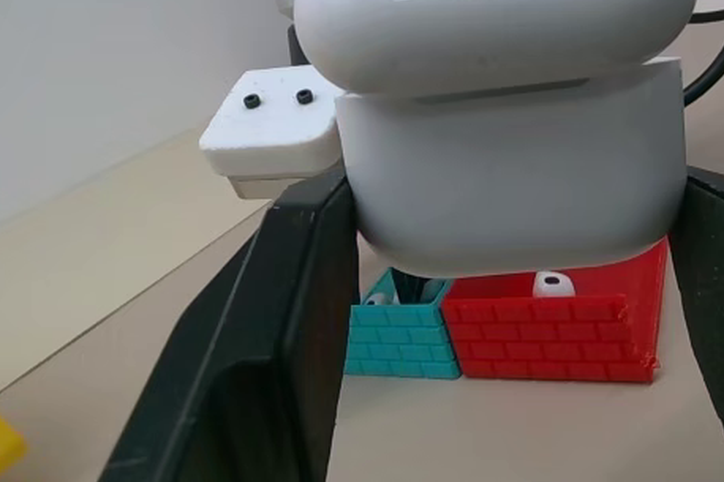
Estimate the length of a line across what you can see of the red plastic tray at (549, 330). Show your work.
Physical span ≈ 7.9 cm
Opposite edges: (455, 348), (660, 311)
Span in the image = √((660 - 455)² + (348 - 311)²) = 208 px
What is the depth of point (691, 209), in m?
0.089
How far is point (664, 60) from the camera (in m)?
0.085
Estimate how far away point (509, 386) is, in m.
0.228
